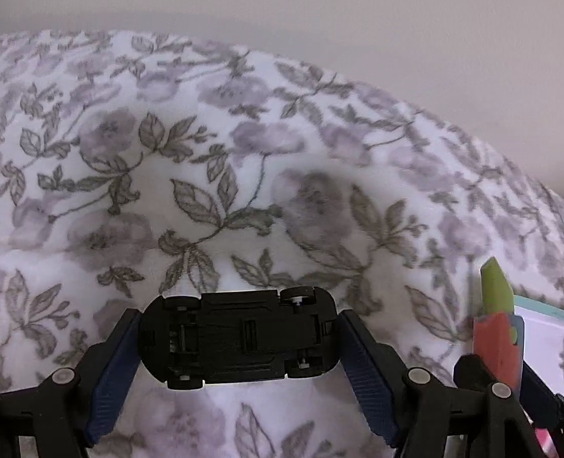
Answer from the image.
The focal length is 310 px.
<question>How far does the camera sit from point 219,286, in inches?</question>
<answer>The camera is 8.4 inches from point 219,286.</answer>
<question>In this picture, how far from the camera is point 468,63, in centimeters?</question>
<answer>That's 28.6 centimeters.</answer>
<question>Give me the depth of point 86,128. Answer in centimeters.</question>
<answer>About 26.2 centimeters from the camera.</answer>
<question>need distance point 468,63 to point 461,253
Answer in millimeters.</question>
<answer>About 227 millimeters.</answer>
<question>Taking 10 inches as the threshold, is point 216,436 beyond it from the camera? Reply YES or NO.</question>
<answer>NO.</answer>
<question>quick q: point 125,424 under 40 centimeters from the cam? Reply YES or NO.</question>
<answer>YES.</answer>
